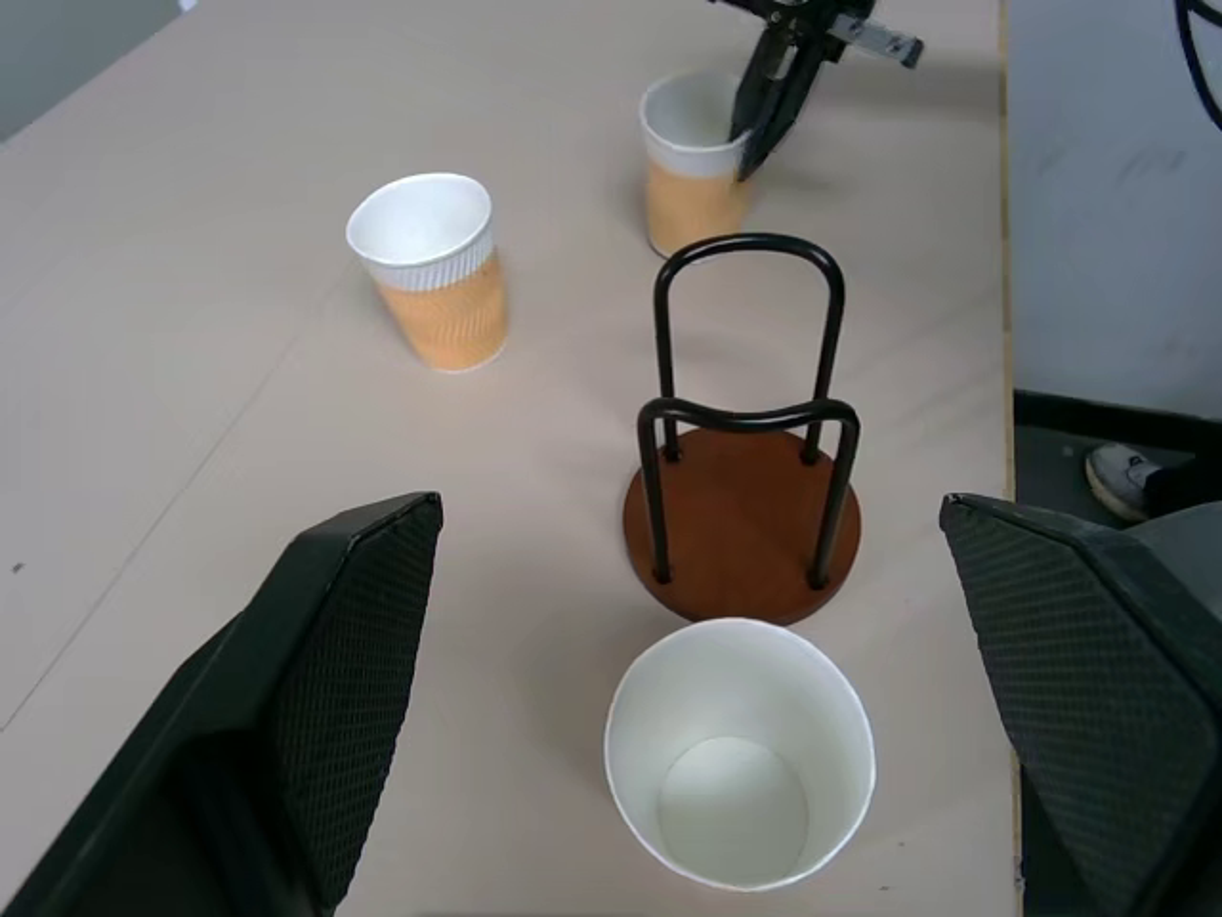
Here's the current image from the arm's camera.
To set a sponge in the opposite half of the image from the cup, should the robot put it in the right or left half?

right

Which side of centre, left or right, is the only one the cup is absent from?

right

